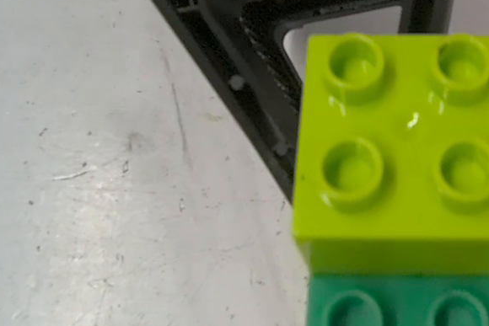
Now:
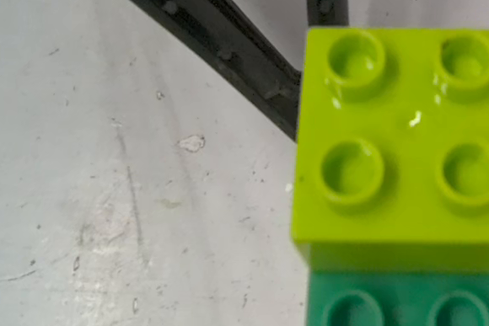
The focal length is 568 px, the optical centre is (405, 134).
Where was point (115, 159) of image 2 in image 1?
[160, 76]
